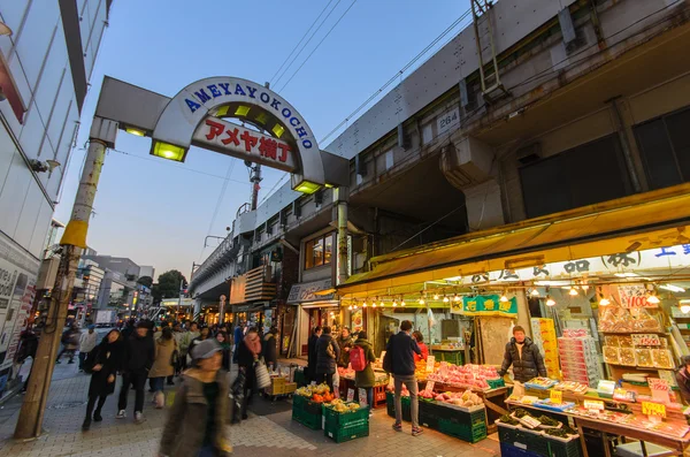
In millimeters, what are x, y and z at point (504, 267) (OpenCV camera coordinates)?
(3112, 764, 6281)

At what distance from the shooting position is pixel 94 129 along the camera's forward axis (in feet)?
26.1

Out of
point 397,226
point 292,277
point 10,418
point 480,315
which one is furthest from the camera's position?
point 292,277

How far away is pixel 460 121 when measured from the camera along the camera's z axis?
930cm

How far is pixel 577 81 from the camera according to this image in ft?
22.3

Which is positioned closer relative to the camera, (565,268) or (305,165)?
(565,268)

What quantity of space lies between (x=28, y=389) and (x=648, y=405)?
11178 mm

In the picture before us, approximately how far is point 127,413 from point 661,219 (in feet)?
37.8

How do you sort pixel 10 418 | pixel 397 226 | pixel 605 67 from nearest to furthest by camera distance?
1. pixel 605 67
2. pixel 10 418
3. pixel 397 226

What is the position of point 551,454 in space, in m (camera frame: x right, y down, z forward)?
(3.08, 3.36, 4.80)

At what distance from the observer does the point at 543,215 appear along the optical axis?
7902 mm

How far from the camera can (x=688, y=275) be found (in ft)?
21.7

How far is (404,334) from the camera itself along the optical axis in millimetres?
7391

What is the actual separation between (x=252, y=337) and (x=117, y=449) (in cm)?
318

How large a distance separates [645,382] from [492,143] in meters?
6.51

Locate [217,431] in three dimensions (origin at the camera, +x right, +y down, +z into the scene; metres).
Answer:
(-1.26, 2.01, 3.20)

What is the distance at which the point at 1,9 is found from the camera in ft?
20.5

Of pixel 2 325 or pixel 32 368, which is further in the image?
pixel 2 325

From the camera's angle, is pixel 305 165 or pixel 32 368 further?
pixel 305 165

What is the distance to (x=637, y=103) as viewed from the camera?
7.03 metres

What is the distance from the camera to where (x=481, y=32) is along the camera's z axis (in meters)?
9.11

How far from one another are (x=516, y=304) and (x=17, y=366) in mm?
17122

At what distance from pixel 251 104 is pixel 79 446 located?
29.0 ft
